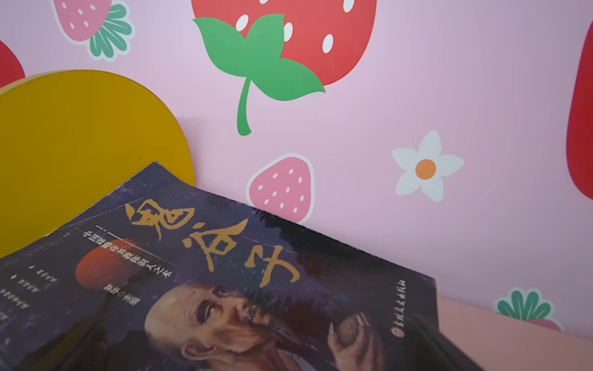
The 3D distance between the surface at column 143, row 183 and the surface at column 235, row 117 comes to 11.4 centimeters.
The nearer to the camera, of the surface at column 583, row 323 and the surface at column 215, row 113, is the surface at column 215, row 113.
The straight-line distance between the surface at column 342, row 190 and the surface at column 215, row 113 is 14.7 centimeters.
